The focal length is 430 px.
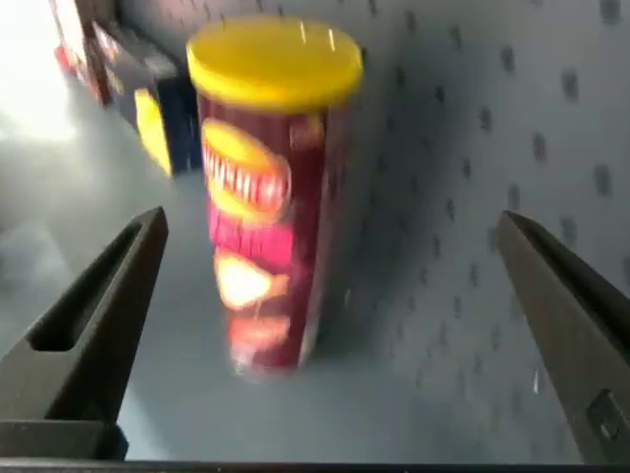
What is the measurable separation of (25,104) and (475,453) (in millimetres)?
613

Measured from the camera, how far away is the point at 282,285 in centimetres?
23.7

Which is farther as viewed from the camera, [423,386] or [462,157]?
[423,386]

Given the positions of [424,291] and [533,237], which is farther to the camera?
[424,291]

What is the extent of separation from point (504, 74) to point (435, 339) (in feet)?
0.58

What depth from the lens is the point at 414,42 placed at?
8.88 inches

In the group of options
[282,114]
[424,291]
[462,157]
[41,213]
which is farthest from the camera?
[41,213]

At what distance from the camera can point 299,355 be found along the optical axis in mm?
297

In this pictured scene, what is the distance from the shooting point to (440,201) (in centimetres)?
25.5

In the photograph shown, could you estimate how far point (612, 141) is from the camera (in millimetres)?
176

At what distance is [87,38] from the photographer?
48.6 centimetres

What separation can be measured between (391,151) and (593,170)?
110mm

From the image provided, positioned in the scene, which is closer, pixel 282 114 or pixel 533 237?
pixel 533 237

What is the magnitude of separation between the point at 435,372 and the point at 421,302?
5.3 centimetres

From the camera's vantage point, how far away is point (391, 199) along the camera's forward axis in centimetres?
28.2

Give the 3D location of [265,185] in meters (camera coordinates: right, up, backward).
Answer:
(-0.022, 0.022, -0.189)

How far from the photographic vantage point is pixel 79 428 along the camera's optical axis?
0.06 metres

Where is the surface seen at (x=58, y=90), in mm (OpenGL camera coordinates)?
(-337, 193, -553)

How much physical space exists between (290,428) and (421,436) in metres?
0.09

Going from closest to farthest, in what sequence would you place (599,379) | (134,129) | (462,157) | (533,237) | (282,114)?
1. (599,379)
2. (533,237)
3. (282,114)
4. (462,157)
5. (134,129)

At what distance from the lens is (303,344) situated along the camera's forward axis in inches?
11.35

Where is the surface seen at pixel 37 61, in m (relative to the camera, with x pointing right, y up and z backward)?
(-0.400, 0.253, -0.604)

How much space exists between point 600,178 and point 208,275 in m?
0.29
